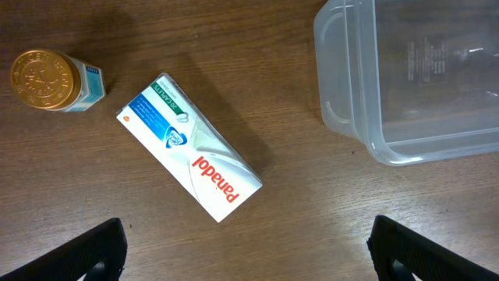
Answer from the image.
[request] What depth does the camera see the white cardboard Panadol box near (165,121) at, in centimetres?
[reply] The white cardboard Panadol box near (165,121) sits about 19.7cm away.
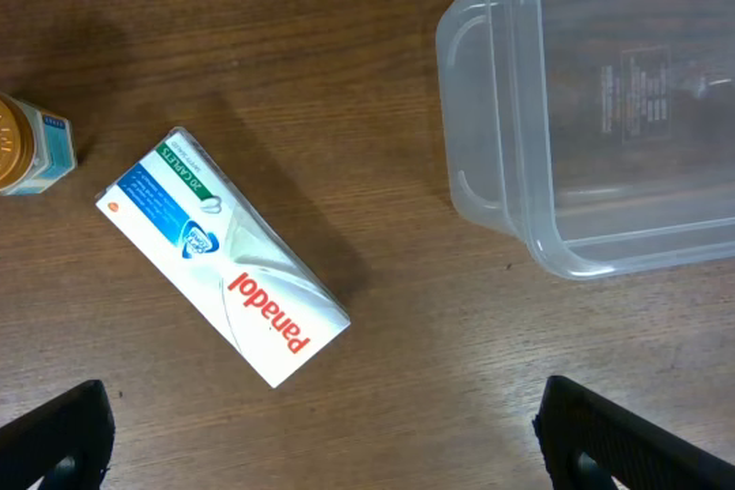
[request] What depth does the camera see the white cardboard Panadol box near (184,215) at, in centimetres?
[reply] The white cardboard Panadol box near (184,215) sits about 19.7cm away.
